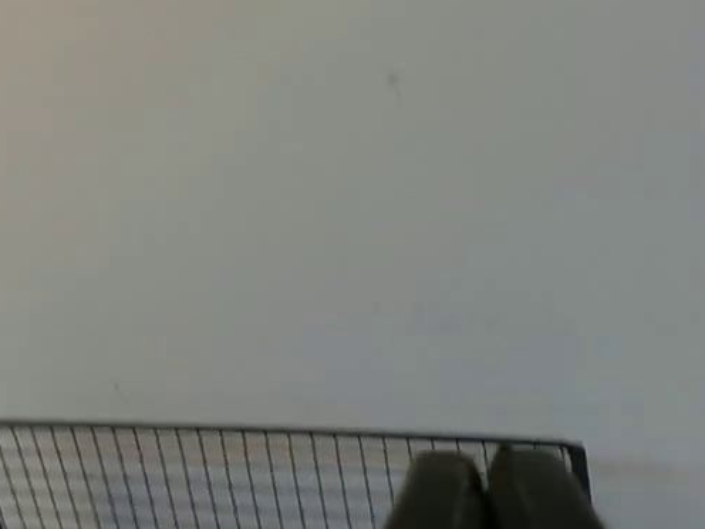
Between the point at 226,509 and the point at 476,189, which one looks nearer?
the point at 476,189

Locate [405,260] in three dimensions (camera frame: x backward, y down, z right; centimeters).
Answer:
(-62.2, -0.2, 2.6)

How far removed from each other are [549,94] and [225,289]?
0.206 meters

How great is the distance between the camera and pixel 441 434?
2.156 ft

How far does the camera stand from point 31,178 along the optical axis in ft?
2.171

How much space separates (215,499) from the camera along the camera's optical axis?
2.466 ft

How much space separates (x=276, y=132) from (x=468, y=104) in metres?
0.095

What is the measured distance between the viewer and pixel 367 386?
0.669 metres

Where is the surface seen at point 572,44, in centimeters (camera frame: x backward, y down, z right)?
(-53.7, -9.3, 9.3)

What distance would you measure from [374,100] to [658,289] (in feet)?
0.516

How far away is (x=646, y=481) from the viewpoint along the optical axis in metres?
0.648

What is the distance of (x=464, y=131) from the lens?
1.885ft

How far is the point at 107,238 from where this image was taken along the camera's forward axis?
2.191 feet

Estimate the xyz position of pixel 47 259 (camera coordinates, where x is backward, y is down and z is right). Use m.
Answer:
(-0.686, -0.003, -0.158)

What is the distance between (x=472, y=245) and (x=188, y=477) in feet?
0.794

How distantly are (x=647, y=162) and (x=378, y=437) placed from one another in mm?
214

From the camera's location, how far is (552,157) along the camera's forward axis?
0.568 meters

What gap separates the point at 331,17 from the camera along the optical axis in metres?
0.564

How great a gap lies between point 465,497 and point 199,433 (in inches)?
24.83
